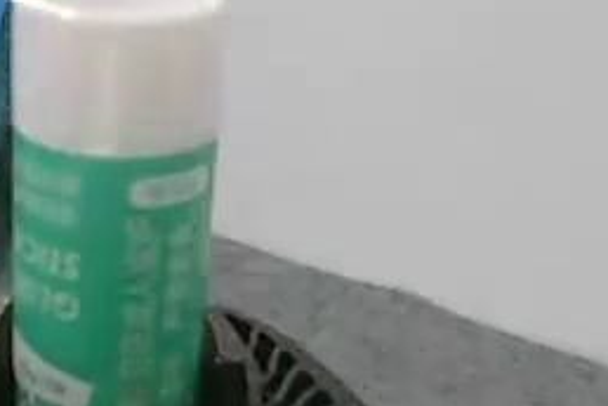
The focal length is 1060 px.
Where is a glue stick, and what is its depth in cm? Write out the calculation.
Pixel: (114, 244)
Endpoints: (15, 331), (201, 331)
Size in pixels = 201 - 15 = 186 px
Real size ≈ 2.0 cm
Depth = focal length × real size / size in pixels = 1060 × 2.0 / 186 = 11.4 cm
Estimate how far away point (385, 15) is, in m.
0.470
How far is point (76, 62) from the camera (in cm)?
10.0
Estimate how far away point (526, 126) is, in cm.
44.2
